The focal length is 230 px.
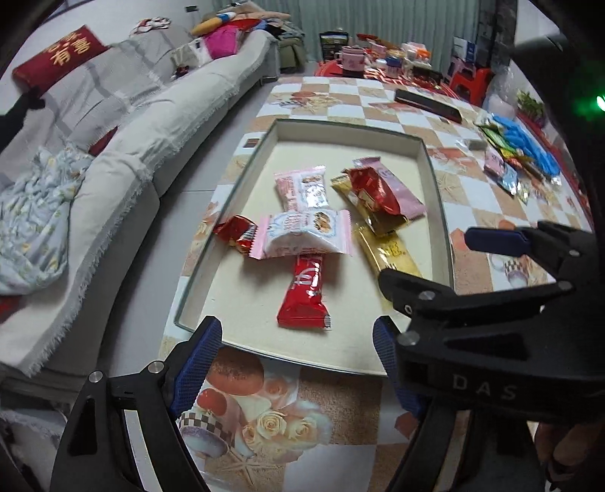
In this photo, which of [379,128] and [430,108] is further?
[430,108]

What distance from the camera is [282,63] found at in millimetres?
1708

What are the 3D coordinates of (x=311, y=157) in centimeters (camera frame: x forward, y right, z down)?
(28.2, 1.9, -13.1)

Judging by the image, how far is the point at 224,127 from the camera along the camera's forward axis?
133.1 cm

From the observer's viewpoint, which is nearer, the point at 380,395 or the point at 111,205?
the point at 380,395

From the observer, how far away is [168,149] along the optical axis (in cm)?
75.6

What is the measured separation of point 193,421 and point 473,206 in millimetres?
381

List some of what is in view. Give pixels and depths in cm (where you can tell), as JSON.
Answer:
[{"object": "patterned table", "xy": [272, 416], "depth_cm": 14.5}, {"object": "pink-and-white cranberry packet", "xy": [302, 233], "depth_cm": 16.9}, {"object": "crumpled red wrapper", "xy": [236, 233]}, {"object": "shallow cream tray", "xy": [245, 301], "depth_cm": 19.2}, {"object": "red bar wrapper", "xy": [304, 293], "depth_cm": 16.8}]

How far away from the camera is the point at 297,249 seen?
0.583ft

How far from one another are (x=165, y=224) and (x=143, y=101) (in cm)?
87.7

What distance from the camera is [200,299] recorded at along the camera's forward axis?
18.6 centimetres

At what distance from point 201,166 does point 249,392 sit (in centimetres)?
125.1

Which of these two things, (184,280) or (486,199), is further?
(486,199)

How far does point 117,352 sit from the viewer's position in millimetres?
652

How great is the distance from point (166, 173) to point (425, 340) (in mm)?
1044

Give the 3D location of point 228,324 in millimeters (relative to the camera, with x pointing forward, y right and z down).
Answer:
(183, -57, 55)

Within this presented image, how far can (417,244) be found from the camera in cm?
20.8

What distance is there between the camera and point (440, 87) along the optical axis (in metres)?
0.683
